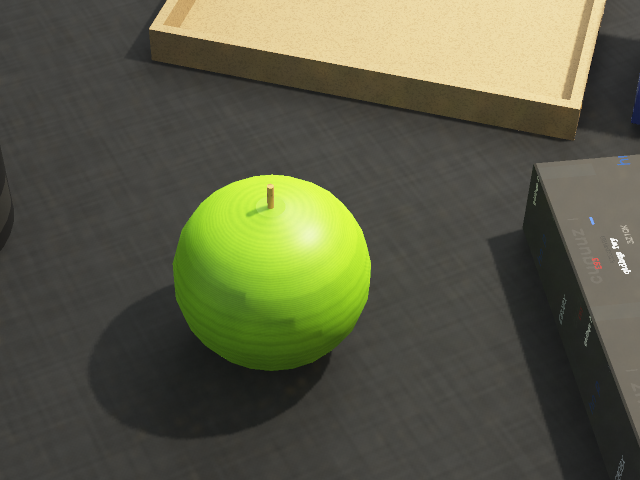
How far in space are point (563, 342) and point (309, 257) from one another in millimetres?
119

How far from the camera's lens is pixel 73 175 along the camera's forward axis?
1.936 ft

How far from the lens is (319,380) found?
0.510 metres

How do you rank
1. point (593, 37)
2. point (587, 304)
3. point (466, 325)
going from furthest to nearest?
1. point (593, 37)
2. point (466, 325)
3. point (587, 304)

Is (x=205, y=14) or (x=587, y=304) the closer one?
(x=587, y=304)

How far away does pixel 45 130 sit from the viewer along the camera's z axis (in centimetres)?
61.2

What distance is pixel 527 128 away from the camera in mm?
613

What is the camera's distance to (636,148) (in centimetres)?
60.7

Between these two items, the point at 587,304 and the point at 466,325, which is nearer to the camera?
the point at 587,304

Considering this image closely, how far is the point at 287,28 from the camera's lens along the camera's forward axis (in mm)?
664

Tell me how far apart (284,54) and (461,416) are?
211 mm

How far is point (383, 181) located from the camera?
590mm

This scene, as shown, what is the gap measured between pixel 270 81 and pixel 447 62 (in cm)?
8.8

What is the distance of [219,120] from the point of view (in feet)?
2.027

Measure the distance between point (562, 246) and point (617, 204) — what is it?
3.2 cm

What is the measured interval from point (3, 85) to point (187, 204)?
125 millimetres

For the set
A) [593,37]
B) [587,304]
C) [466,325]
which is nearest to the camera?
[587,304]

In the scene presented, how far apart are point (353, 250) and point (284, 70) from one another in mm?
173

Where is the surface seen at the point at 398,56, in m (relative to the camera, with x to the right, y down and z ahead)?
(0.039, -0.090, 0.649)

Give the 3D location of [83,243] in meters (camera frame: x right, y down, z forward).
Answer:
(-0.101, 0.001, 0.560)

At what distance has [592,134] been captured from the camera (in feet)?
2.014

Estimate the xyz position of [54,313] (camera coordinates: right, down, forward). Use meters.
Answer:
(-0.107, 0.030, 0.532)
